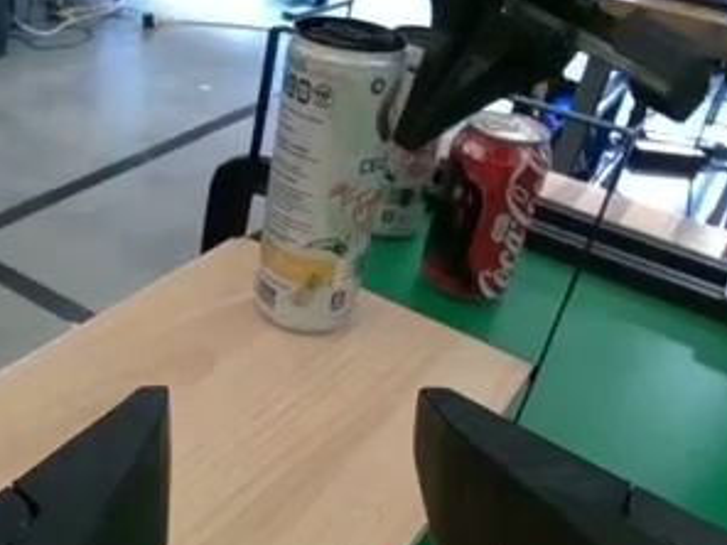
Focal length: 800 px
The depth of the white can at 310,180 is 416 millimeters.
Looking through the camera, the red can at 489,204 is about 573 millimeters away.
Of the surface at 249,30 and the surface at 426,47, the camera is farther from the surface at 249,30.
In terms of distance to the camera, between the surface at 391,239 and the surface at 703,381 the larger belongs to the surface at 391,239.
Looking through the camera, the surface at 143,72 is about 3282 millimeters away.
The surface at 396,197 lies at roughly 657 millimeters from the camera.
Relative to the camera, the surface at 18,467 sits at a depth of 317 millimeters.
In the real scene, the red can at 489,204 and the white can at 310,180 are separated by 193 millimeters, point to point.
